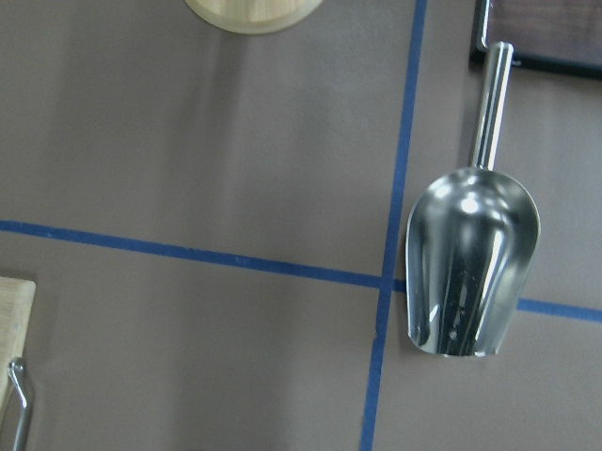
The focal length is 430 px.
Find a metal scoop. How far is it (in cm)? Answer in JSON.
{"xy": [473, 227], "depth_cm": 32.9}
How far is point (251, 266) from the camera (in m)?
0.365
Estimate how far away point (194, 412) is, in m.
0.351
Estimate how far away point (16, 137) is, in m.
0.382
